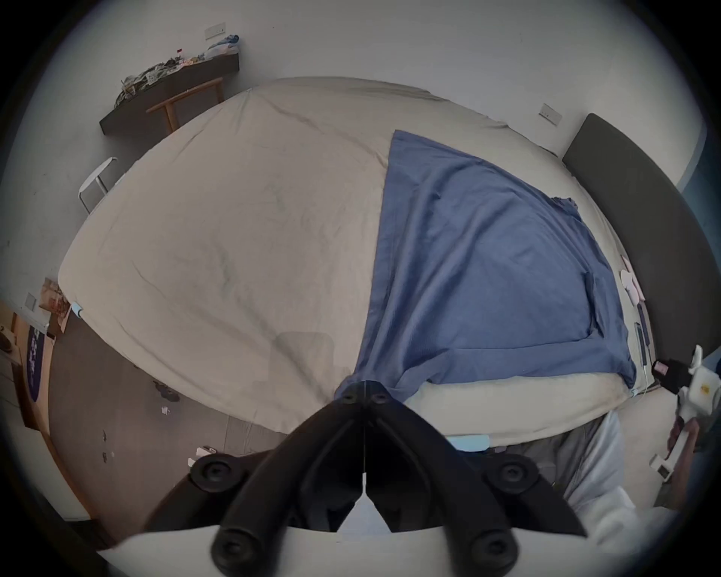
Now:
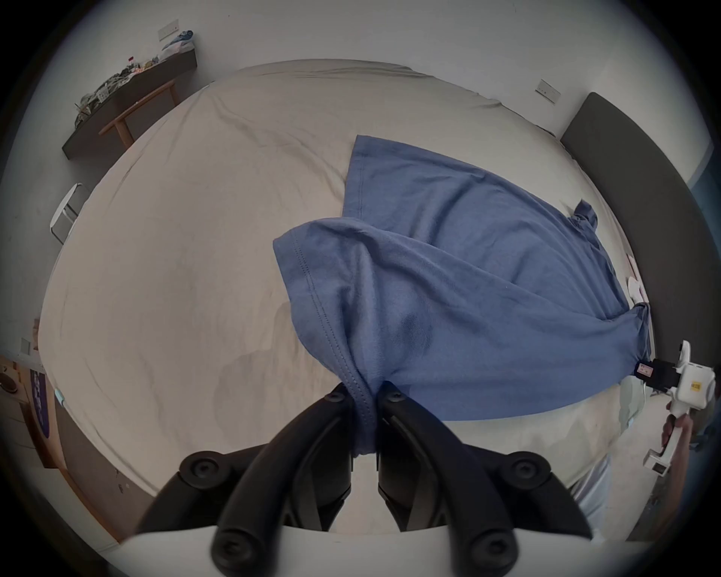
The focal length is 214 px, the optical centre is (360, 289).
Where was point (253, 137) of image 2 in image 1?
[314, 127]
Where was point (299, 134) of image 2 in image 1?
[350, 130]
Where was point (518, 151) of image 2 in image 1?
[517, 161]
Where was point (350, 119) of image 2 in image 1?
[386, 126]
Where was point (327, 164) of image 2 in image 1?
[374, 150]
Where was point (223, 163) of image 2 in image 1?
[293, 139]
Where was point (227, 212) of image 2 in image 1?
[304, 165]
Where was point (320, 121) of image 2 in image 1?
[364, 124]
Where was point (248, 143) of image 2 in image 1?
[310, 130]
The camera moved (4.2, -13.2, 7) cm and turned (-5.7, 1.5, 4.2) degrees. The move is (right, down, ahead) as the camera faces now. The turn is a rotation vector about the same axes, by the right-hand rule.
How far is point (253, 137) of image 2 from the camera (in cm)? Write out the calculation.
Same point in image 1: (314, 127)
Lens distortion: too large to triangulate
Estimated depth: about 27.8 cm
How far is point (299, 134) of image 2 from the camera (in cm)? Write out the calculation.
Same point in image 1: (350, 130)
Lens distortion: too large to triangulate
Estimated depth: about 28.6 cm
